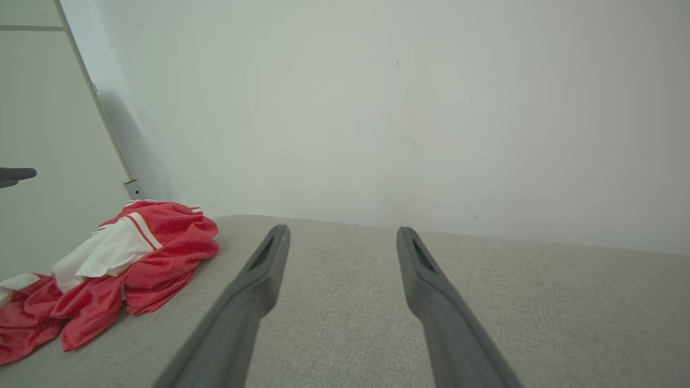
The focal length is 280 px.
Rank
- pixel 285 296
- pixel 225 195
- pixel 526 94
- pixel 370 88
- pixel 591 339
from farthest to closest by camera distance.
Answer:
pixel 225 195 → pixel 370 88 → pixel 526 94 → pixel 285 296 → pixel 591 339

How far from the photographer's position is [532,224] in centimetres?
51.9

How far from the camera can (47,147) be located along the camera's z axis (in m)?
0.712

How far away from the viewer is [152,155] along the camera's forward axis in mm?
998

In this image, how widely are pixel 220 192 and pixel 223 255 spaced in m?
0.581

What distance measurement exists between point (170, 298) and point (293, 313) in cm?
16.6

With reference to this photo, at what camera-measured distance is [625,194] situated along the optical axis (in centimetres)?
43.3

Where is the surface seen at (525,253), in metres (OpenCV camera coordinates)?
(0.196, 0.065, 0.296)

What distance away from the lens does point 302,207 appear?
77.5 cm

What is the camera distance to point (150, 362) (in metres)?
0.240

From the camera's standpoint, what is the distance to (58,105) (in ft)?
2.402

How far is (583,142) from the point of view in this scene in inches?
16.90

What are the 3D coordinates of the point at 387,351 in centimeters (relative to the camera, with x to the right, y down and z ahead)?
(3.2, 12.0, 20.7)

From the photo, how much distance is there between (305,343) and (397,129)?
440 millimetres

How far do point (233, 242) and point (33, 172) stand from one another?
72.0 cm

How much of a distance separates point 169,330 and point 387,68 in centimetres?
51.7

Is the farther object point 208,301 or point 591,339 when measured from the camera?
point 208,301

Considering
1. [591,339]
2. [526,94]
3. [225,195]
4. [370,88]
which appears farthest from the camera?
[225,195]

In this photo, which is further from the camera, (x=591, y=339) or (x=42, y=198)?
(x=42, y=198)

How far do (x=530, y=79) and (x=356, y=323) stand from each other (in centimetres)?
44.8

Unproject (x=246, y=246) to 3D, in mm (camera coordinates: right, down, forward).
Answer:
(-147, 78, 407)

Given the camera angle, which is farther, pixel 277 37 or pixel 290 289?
pixel 277 37

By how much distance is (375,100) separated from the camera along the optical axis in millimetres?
553
